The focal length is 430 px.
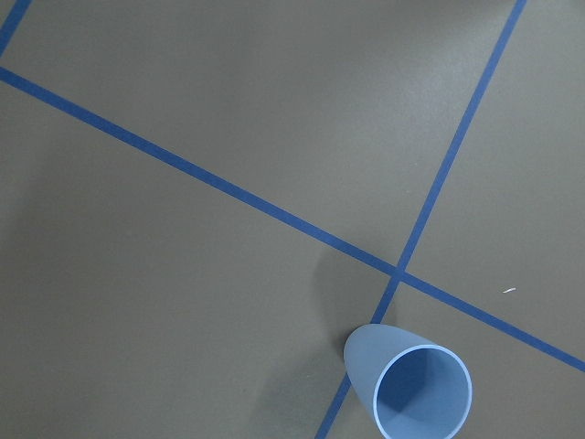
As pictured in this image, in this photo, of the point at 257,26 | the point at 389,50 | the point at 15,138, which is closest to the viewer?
the point at 15,138

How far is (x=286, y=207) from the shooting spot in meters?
0.391

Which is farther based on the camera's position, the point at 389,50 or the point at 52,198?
the point at 389,50

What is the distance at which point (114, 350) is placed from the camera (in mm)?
366

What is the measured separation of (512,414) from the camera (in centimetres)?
44.4

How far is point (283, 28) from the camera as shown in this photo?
0.385 metres

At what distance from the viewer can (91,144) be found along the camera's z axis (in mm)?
357

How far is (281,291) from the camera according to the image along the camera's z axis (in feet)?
1.286

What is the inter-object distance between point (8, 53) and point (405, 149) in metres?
0.353

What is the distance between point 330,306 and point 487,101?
25.8cm

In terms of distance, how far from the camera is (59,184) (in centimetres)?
35.4

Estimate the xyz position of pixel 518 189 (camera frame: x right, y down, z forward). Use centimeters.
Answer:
(23.2, -3.3, 43.6)

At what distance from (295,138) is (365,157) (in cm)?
6.9

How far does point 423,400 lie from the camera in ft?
1.166

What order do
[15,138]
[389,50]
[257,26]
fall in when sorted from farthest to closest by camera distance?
[389,50], [257,26], [15,138]

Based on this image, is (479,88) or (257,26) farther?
(479,88)

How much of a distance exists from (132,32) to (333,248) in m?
0.258

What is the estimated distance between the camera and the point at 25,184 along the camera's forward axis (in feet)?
1.143

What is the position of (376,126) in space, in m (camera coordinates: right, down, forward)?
(0.079, -0.091, 0.405)

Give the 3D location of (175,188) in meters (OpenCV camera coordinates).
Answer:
(-0.103, -0.029, 0.371)

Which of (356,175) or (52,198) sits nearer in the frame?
(52,198)

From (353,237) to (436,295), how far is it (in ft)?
0.345

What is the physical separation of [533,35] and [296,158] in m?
0.281
